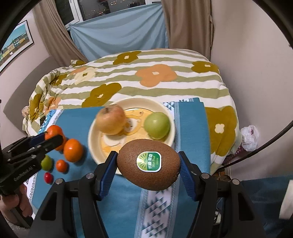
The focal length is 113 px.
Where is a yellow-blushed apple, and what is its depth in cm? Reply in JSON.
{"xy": [111, 119], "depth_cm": 22.5}
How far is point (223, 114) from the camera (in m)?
0.45
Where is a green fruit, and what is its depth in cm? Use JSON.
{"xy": [157, 125], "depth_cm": 21.8}
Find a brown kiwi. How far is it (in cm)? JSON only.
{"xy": [148, 165], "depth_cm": 8.8}
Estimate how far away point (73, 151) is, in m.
0.22
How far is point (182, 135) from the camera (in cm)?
24.6
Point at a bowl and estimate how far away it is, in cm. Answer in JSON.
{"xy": [166, 110], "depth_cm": 25.5}
